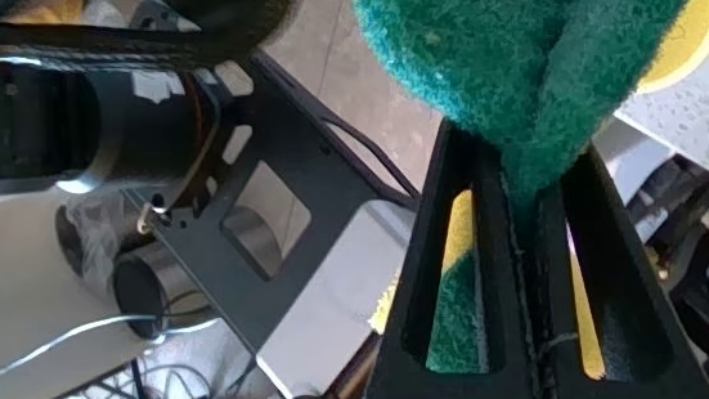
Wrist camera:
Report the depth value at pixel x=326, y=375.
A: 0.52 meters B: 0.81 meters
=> A
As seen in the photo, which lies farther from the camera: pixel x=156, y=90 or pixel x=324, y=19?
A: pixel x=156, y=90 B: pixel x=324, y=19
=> B
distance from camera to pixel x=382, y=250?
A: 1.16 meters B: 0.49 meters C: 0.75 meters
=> B
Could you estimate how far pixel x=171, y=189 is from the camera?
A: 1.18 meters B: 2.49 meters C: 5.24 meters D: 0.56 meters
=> D
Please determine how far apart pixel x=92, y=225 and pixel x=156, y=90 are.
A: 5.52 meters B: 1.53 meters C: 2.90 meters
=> B
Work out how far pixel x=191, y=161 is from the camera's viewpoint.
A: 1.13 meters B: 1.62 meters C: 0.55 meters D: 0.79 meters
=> C
